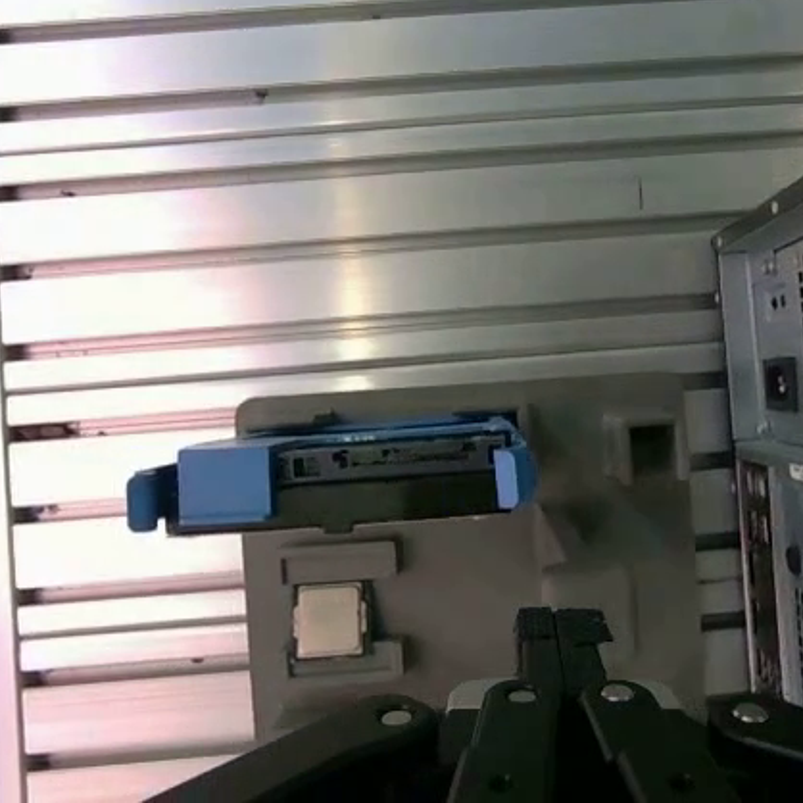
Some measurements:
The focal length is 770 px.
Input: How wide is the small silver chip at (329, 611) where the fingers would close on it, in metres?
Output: ~0.034 metres
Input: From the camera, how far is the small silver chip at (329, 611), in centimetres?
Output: ~35.6 centimetres
